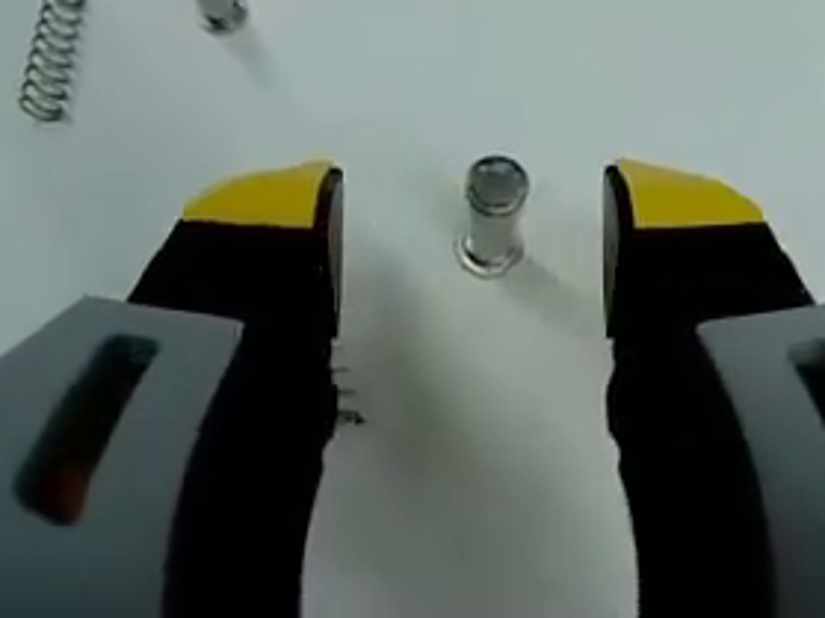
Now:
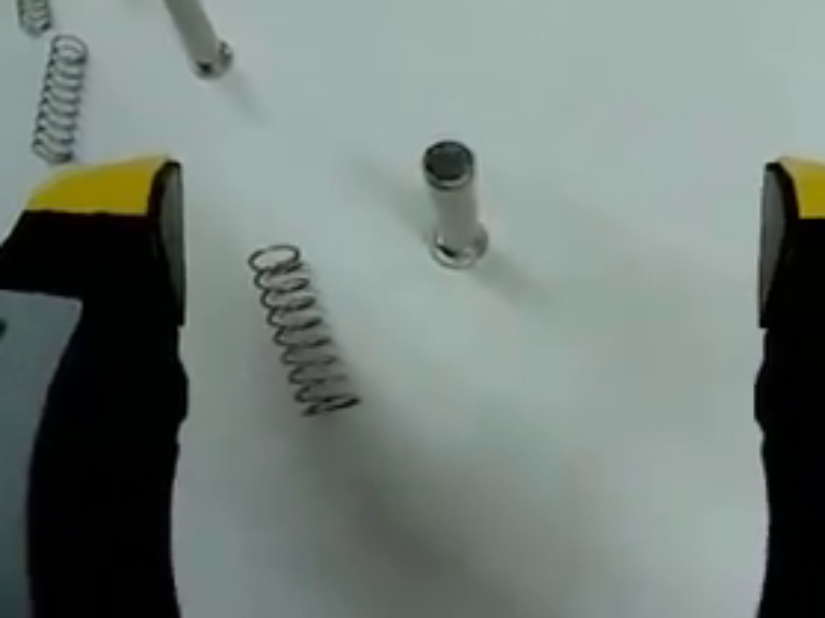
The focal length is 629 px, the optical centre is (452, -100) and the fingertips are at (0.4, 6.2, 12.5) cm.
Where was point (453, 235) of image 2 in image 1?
[487, 243]
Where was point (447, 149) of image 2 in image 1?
[496, 166]
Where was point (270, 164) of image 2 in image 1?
[282, 133]
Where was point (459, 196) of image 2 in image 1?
[506, 219]
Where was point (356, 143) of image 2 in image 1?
[379, 121]
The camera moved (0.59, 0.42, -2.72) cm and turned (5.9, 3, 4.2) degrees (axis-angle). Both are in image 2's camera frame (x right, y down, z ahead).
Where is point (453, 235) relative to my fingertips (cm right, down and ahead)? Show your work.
In image 1: (487, 243)
Lens distortion: large, but it mostly cancels out here
Corrected for the turn = (487, 243) rotated by (-5.9, -3, -4.2) degrees = (484, 329)
Disparity in y = 329 - 235 = 94 px
Pixels from centre = 329 - (-100) = 429 px
Depth = (focal length * move down - pixels from centre * move ahead) / disparity = (629 * 0.42 - 429 * (-2.72)) / 94 = (264.18 - (-1166.88)) / 94 = 1431.06 / 94 = 15.2 cm
Right of the camera ≈ 0.0 cm
Down from the camera ≈ 9.0 cm
Offset = (right, down, depth) - fingertips = (0.0, 9.0, 15.2) - (0.4, 6.2, 12.5) = (-0.4, 2.8, 2.7) cm
Between the fingers? no
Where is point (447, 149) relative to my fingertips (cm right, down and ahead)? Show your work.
In image 1: (496, 166)
Lens distortion: large, but it mostly cancels out here
Corrected for the turn = (496, 166) rotated by (-5.9, -3, -4.2) degrees = (487, 242)
Disparity in y = 242 - 149 = 93 px
Pixels from centre = 242 - (-100) = 342 px
Depth = (focal length * move down - pixels from centre * move ahead) / disparity = (629 * 0.42 - 342 * (-2.72)) / 93 = (264.18 - (-930.24)) / 93 = 1194.42 / 93 = 12.8 cm
Right of the camera ≈ -0.1 cm
Down from the camera ≈ 5.4 cm
Offset = (right, down, depth) - fingertips = (-0.1, 5.4, 12.8) - (0.4, 6.2, 12.5) = (-0.5, -0.8, 0.3) cm
Between the fingers? yes
